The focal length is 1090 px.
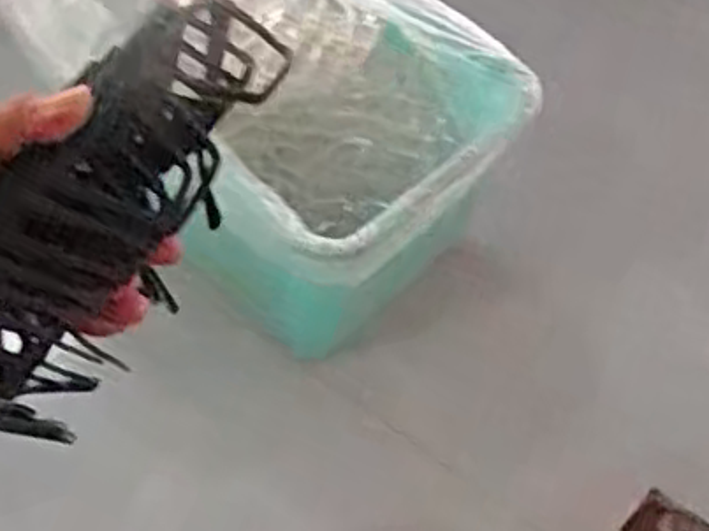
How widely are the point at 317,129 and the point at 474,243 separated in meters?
0.345

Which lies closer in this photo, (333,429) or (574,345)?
(333,429)

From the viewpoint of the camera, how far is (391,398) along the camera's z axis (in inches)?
60.78

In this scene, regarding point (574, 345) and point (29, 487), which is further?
point (574, 345)

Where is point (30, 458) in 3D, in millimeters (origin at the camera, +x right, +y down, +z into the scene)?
(-407, 242, 1358)

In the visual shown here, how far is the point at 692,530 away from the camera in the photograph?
59.8 cm

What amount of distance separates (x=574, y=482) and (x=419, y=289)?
0.353 m

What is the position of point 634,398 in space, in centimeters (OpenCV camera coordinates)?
(38.2, 18.2, 151.5)

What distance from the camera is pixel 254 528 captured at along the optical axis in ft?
4.479

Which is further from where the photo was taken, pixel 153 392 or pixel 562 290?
pixel 562 290

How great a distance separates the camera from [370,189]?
1.425 meters

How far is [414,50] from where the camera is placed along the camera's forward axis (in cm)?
148.0

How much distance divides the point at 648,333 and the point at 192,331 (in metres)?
0.648

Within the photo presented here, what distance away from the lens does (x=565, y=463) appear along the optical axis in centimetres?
149.2

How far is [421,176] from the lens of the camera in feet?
4.560

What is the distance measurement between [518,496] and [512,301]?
11.23 inches

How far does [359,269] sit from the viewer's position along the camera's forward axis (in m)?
1.331

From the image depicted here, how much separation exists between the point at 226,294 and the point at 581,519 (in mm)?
556

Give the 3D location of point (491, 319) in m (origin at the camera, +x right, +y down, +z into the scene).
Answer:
(0.198, 0.078, 1.596)

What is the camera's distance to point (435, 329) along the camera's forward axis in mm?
1593

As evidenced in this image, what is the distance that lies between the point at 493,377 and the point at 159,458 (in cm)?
48.6
